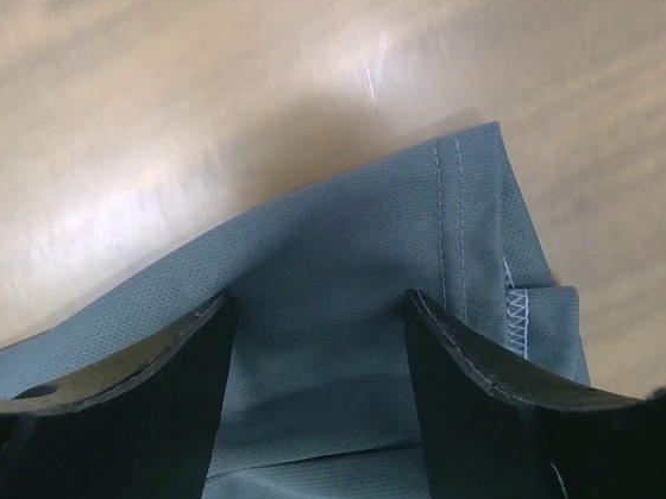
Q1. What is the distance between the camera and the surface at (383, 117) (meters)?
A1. 0.140

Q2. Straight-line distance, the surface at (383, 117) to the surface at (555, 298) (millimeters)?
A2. 78

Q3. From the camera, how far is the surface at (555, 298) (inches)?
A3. 5.8

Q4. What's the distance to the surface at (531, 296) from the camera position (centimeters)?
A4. 14.7

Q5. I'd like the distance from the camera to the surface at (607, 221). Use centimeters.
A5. 14.9

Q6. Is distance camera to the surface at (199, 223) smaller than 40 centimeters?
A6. yep

